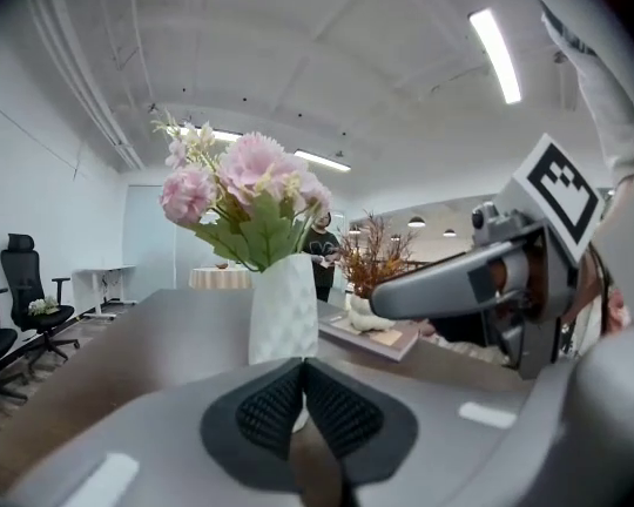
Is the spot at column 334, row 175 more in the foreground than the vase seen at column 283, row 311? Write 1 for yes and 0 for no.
0
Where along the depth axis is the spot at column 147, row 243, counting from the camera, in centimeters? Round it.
249 cm
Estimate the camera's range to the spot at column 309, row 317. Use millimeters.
152 mm
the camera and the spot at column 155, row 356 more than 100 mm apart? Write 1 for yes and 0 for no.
1
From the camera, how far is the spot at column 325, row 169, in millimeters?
4775 mm
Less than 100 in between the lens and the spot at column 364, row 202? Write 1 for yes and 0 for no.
0
